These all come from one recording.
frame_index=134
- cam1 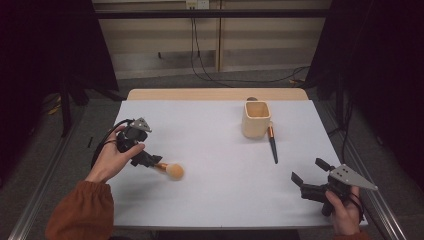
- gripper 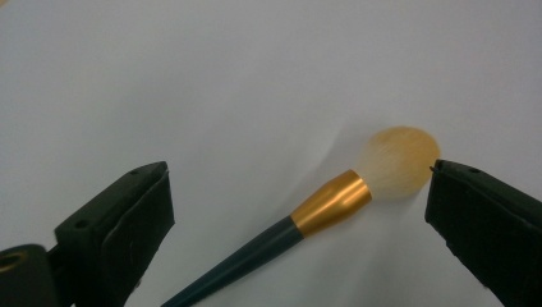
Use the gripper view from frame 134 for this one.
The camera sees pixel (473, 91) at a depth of 20.3 cm.
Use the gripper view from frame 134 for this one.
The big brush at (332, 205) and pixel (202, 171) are 9.1 cm apart.
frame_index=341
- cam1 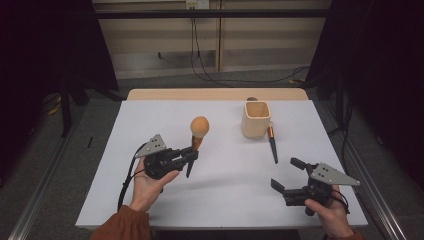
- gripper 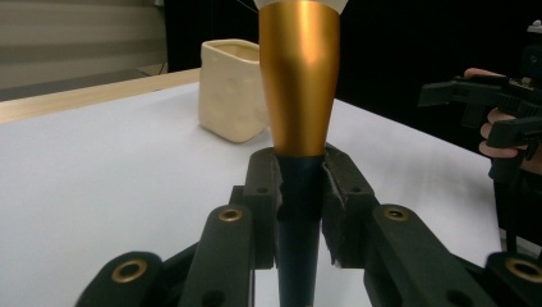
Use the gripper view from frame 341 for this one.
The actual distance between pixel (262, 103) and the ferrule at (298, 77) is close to 27.0 cm.
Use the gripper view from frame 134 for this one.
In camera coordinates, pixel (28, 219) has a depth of 18.8 cm.
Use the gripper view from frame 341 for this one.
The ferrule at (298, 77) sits 7.4 cm from the camera.
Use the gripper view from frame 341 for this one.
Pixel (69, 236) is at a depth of 20.3 cm.
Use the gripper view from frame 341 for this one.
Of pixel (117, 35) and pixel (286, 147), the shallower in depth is pixel (286, 147).
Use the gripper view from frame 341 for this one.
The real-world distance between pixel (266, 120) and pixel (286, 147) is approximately 29.3 cm.
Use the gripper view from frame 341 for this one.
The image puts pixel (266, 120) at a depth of 37.0 cm.
